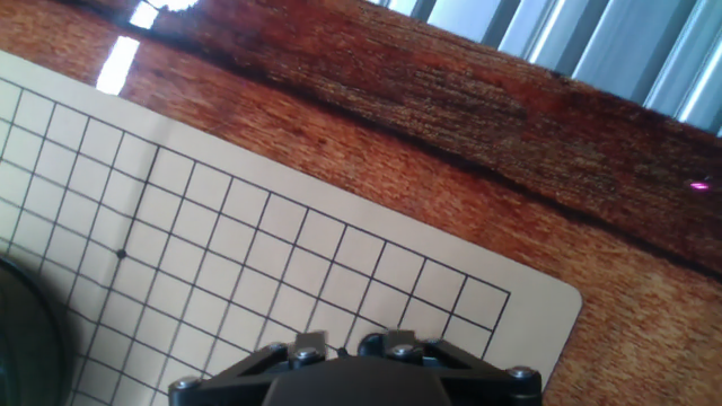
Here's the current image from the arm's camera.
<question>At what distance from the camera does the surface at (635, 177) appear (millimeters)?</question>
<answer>260</answer>
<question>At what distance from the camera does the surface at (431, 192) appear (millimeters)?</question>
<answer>275</answer>
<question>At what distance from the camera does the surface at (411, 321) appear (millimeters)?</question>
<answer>280</answer>
